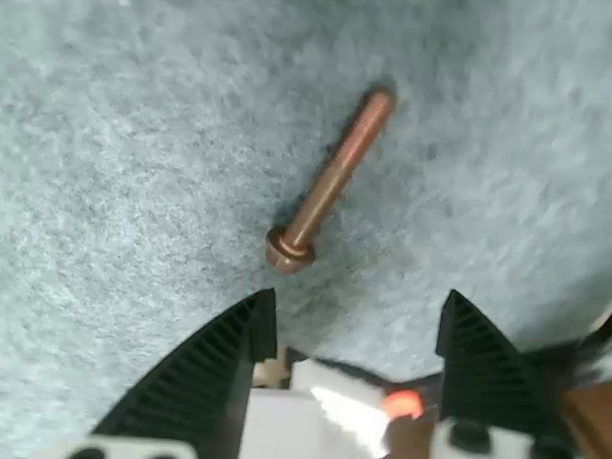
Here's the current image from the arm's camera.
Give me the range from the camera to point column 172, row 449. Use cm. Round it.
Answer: about 7 cm
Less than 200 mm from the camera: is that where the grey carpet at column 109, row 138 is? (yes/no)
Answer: yes
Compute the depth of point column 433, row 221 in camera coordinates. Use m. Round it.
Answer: about 0.18 m
